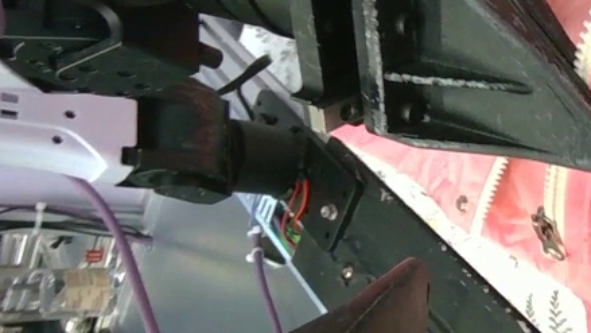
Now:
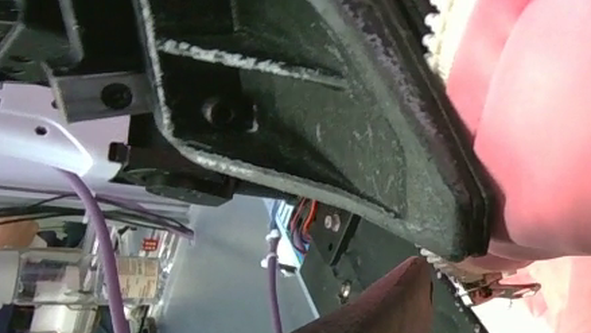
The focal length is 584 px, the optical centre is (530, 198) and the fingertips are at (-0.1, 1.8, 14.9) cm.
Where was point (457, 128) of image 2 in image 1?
out of view
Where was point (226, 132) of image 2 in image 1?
[415, 125]
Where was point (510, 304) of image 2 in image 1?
[516, 264]
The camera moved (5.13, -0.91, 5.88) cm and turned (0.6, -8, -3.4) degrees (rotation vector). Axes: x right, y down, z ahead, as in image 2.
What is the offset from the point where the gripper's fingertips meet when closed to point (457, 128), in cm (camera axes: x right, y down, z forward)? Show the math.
In image 1: out of view, so can't triangulate
Estimated depth ≈ 9.6 cm
Right of the camera = (x − centre x) × depth / focal length = (457 − 530) × 9.6 / 584 = -1.2 cm
Down from the camera = (y − centre y) × depth / focal length = (128 − 198) × 9.6 / 584 = -1.2 cm
From the fingertips = (right, down, depth) − fingertips = (-1.2, -1.2, 9.6) − (-0.1, 1.8, 14.9) = (-1.1, -3.0, -5.3) cm
If I closed now, would that point be between the fingertips? no
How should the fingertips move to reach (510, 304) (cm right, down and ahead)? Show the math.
In image 1: (516, 264)
Lens distortion: small
Without the rotation = (516, 264) rotated by (-0.6, 8, 3.4) degrees = (594, 272)
Shift in x = 594 − 510 = 84 px
Pixels from centre = 594 − 530 = 64 px
Depth = (focal length × move right − pixels from centre × move ahead) / shift = (584 × 5.13 − 64 × 5.88) / 84 = (2995.92 − 376.32) / 84 = 2619.6 / 84 = 31.2 cm
Right of the camera = (x − centre x) × depth / focal length = (510 − 530) × 31.2 / 584 = -1.1 cm
Down from the camera = (y − centre y) × depth / focal length = (304 − 198) × 31.2 / 584 = 5.7 cm
From the fingertips = (right, down, depth) − fingertips = (-1.1, 5.7, 31.2) − (-0.1, 1.8, 14.9) = (-1.0, 3.9, 16.3) cm
If I closed now, would that point be between the fingertips? no
